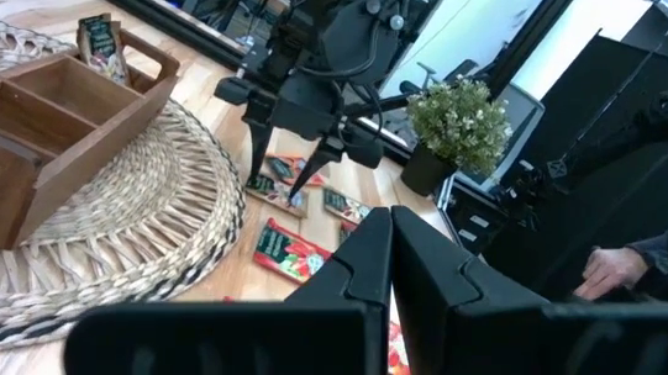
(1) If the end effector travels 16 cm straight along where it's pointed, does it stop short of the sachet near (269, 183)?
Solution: yes
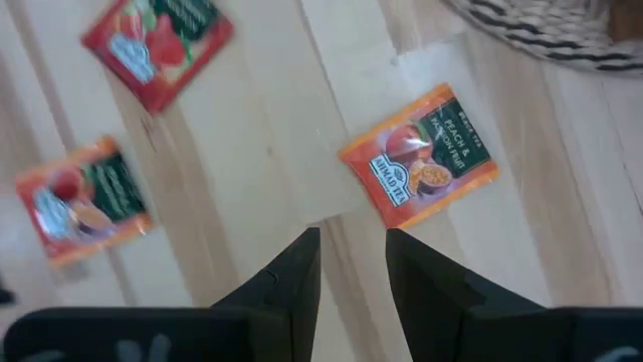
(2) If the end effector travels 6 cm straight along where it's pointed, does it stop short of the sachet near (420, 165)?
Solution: yes
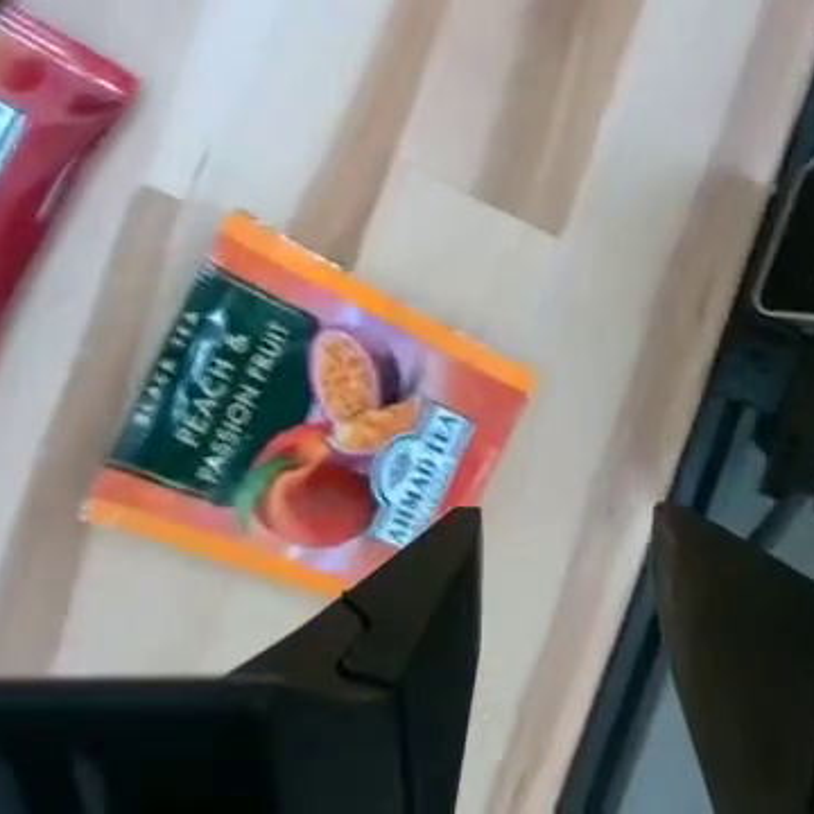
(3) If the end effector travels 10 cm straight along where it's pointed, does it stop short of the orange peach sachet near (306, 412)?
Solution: no
